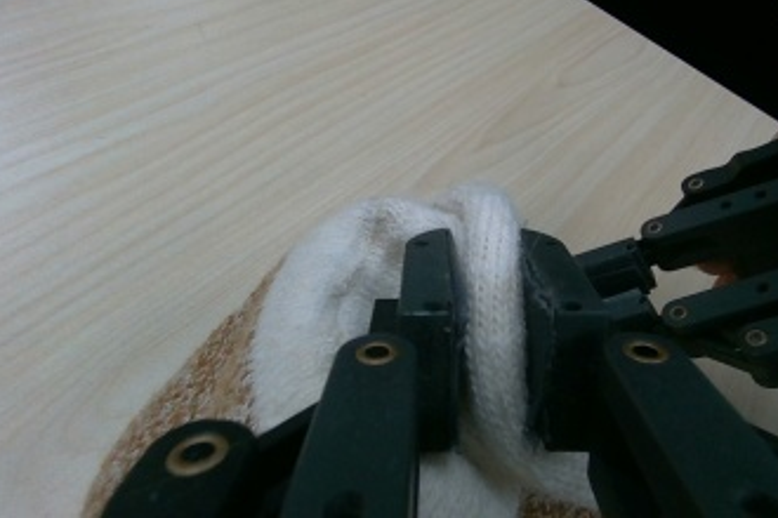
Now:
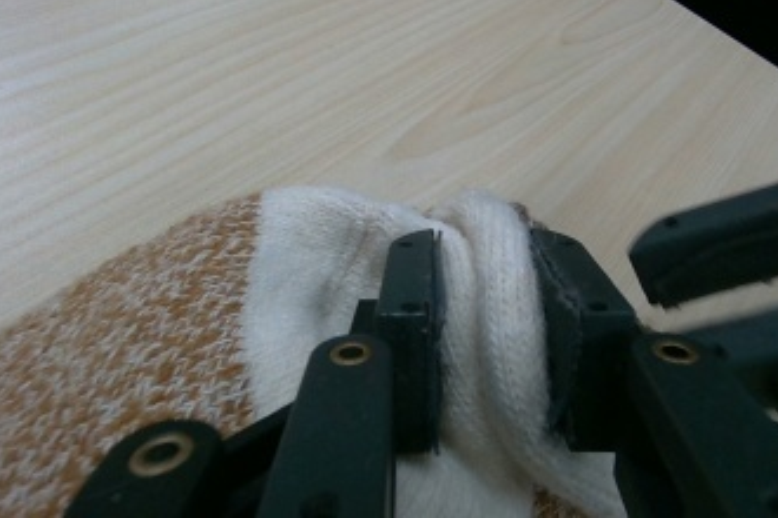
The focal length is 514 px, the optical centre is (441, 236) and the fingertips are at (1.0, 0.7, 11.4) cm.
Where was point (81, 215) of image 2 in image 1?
[178, 241]
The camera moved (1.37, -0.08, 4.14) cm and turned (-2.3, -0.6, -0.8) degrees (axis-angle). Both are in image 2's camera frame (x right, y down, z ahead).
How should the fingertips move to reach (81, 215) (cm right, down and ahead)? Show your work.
Same point in image 1: (178, 241)
Lens distortion: small
Without the rotation = (178, 241) rotated by (2.3, 0.6, 0.8) degrees = (185, 217)
Shift in x = 185 - 81 = 104 px
Pixels from centre = 185 - 441 = -256 px
Depth = (focal length · move right - pixels from centre · move ahead) / shift = (514 · 1.37 - (-256) · 4.14) / 104 = (704.18 - (-1059.84)) / 104 = 1764.02 / 104 = 17.0 cm
Right of the camera ≈ -12.1 cm
Down from the camera ≈ -0.7 cm
Offset = (right, down, depth) - fingertips = (-12.1, -0.7, 17.0) - (1.0, 0.7, 11.4) = (-13.1, -1.4, 5.6) cm
Would closing now pinch that exact spot? no
